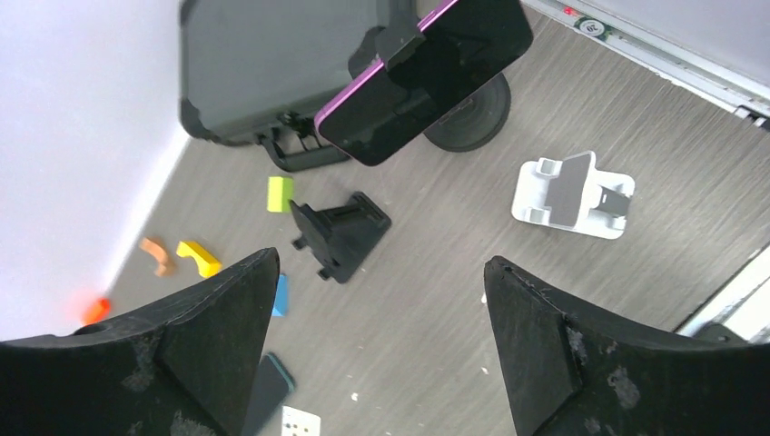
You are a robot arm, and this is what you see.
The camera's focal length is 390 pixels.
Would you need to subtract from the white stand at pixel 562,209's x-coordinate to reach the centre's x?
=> yes
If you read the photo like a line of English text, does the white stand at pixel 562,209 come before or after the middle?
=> after
